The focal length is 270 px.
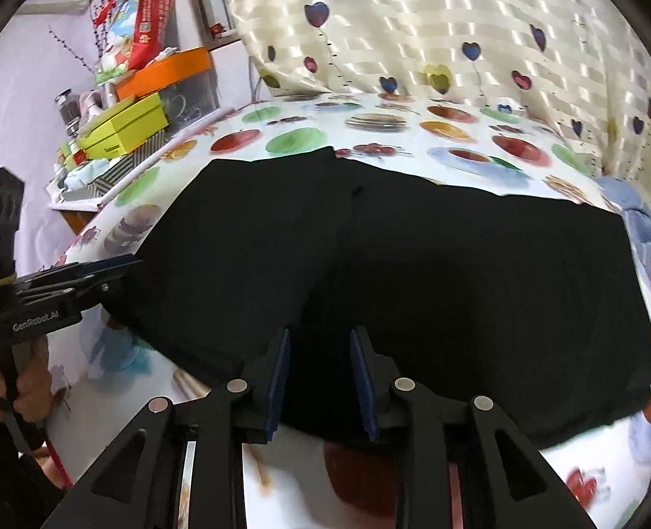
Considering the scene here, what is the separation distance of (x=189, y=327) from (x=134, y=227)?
0.644 feet

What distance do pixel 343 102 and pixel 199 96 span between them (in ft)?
1.45

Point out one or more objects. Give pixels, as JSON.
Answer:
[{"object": "light blue cloth", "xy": [633, 212]}]

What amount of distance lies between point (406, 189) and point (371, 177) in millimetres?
34

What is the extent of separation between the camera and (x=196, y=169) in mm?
325

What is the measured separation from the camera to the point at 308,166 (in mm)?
245

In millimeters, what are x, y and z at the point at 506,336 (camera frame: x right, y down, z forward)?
(97, 38, 113)

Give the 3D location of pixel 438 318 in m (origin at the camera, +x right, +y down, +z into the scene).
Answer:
(0.060, 0.029, 0.130)

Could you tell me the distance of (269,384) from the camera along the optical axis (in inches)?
3.08

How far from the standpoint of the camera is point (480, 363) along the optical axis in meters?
0.11

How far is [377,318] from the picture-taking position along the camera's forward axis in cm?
13.6

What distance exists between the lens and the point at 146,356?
5.61 inches

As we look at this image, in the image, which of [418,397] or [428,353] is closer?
[418,397]

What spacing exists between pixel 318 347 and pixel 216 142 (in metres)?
0.41

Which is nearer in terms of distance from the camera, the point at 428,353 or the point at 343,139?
the point at 428,353

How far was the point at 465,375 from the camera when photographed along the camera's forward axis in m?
0.11

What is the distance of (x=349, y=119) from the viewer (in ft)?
1.23

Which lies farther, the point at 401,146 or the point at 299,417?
the point at 401,146
